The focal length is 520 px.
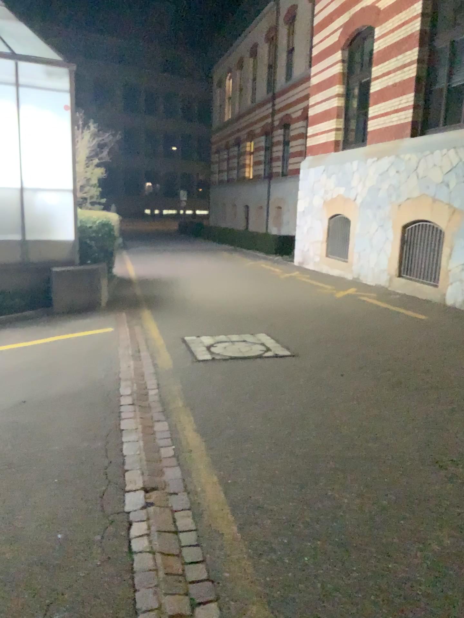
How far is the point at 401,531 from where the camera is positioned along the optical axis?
8.11ft

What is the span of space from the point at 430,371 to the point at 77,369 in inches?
130

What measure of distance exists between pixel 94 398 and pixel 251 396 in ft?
4.14

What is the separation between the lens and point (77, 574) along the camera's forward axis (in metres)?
2.15

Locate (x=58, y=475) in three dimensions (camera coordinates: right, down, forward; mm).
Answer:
(-985, 988, 2938)

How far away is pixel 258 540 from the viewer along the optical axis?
2.40 metres

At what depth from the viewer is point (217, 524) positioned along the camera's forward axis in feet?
8.28

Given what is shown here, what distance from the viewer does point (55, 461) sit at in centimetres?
310

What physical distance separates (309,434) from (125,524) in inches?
59.0

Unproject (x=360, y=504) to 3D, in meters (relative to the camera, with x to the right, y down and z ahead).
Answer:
(0.67, 1.06, 2.69)

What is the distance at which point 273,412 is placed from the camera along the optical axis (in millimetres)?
3918

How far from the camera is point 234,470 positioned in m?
3.05

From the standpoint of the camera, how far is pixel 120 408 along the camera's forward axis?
3881 millimetres

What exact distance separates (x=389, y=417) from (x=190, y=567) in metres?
2.12

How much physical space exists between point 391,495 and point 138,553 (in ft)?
4.51

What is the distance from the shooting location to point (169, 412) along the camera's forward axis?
3891 mm

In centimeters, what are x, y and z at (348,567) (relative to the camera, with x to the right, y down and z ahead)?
(50, 114, 222)
